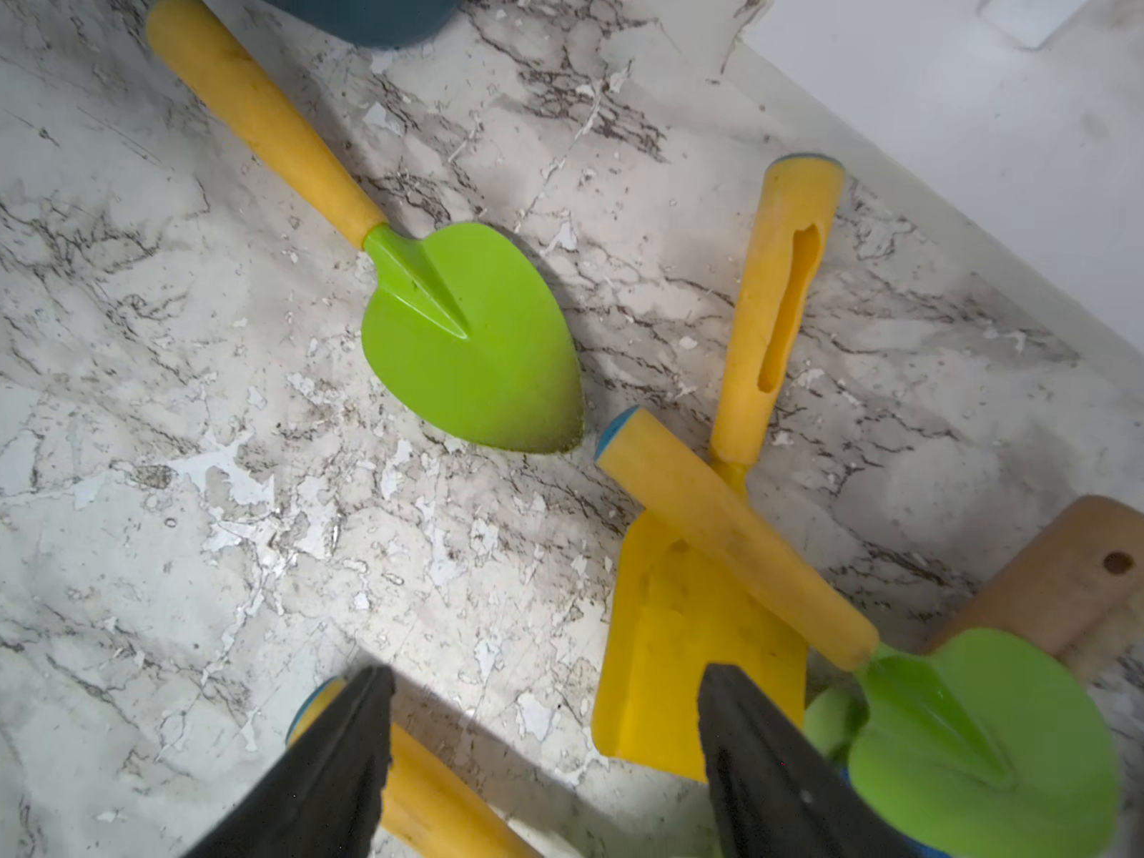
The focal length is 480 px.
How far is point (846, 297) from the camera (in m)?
0.190
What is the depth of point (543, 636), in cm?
18.5
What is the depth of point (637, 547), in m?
0.175
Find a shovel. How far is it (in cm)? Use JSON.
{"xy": [467, 341], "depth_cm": 19.2}
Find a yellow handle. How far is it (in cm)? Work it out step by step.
Pixel: (194, 43)
Endpoints: (243, 140), (287, 99)
Span in pixels = sqrt((287 - 243)**2 + (140 - 99)**2) = 60 px
Real span ~ 2.2 cm
Distance from the camera = focal length * real span / span in pixels = 480 * 2.2 / 60 = 17.6 cm
